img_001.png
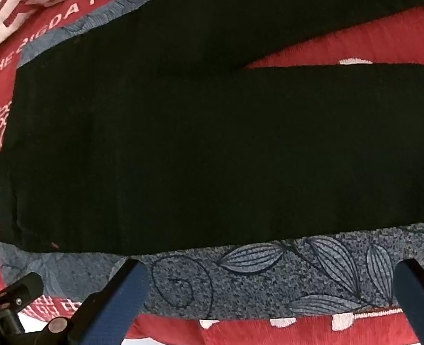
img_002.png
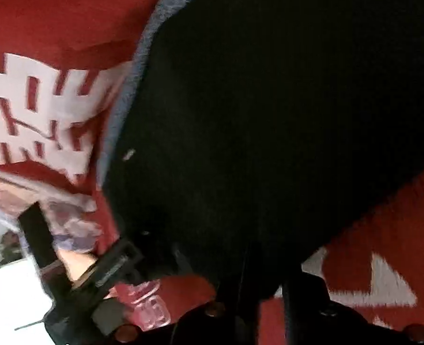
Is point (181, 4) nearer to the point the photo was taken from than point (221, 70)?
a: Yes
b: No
b: No
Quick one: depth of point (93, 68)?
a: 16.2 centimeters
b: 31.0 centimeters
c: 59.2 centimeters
b: 31.0 centimeters
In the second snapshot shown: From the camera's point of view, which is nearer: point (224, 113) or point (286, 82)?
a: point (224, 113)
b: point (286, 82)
b: point (286, 82)
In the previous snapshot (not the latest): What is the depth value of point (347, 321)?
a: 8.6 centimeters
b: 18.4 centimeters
b: 18.4 centimeters
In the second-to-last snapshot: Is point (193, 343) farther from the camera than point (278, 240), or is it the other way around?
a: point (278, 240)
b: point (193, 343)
b: point (193, 343)
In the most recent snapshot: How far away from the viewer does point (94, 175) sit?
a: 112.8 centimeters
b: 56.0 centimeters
b: 56.0 centimeters
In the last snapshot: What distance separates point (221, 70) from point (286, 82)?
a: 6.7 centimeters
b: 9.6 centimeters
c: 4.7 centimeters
c: 4.7 centimeters
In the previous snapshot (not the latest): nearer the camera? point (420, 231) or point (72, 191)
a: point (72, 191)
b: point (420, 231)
b: point (420, 231)
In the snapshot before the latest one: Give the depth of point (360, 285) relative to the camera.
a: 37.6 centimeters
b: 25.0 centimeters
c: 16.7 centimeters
c: 16.7 centimeters
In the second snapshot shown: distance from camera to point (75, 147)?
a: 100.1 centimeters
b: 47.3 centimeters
b: 47.3 centimeters
